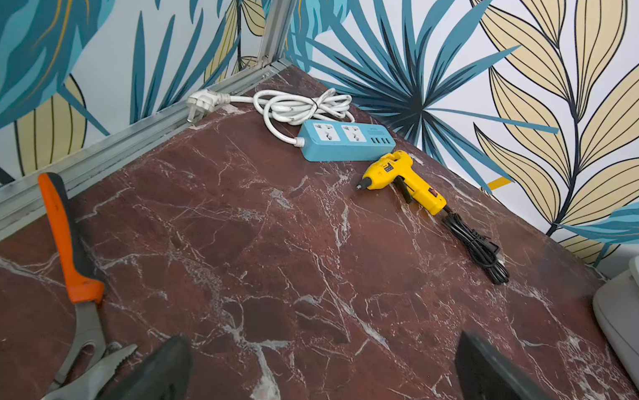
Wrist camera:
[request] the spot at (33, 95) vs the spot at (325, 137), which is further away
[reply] the spot at (325, 137)
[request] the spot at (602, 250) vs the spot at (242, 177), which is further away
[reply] the spot at (602, 250)
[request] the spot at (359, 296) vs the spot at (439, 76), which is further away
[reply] the spot at (439, 76)
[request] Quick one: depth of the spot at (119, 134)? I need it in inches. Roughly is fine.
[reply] around 14 inches
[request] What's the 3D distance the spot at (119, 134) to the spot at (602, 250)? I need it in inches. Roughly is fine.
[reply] around 34 inches
